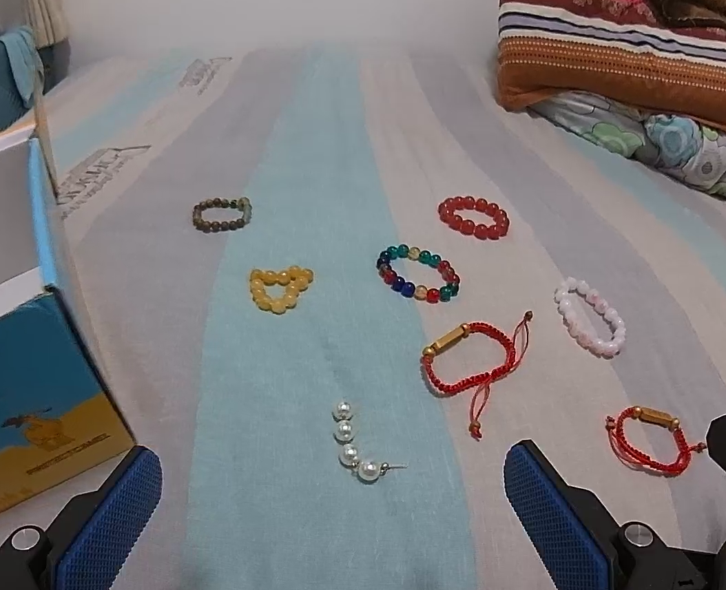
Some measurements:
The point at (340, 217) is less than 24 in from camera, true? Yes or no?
Yes.
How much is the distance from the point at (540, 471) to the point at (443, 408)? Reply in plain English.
About 6.0 in apart.
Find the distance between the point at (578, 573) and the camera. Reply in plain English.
Approximately 2.5 in.
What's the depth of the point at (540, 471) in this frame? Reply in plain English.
Somewhere near 3.5 in.
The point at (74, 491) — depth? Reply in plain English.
6.7 in, roughly.
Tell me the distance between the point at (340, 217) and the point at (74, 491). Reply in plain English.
Around 12.5 in.
